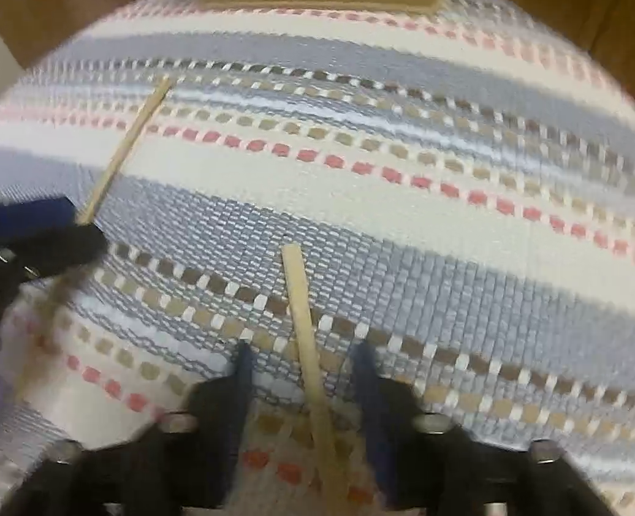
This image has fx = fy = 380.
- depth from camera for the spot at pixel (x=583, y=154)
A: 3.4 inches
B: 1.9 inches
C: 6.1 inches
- C
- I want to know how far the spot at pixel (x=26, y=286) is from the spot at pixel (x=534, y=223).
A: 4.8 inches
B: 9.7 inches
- B
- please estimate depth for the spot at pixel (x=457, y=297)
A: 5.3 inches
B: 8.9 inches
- A
